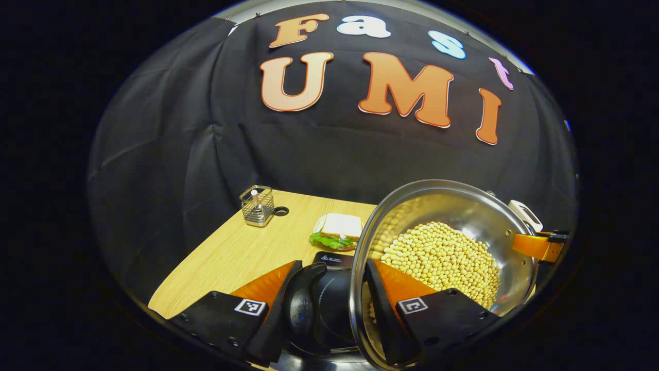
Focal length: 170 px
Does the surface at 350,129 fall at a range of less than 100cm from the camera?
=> Yes
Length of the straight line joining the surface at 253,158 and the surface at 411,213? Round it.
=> ~71cm
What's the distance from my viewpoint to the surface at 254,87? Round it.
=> ~51cm
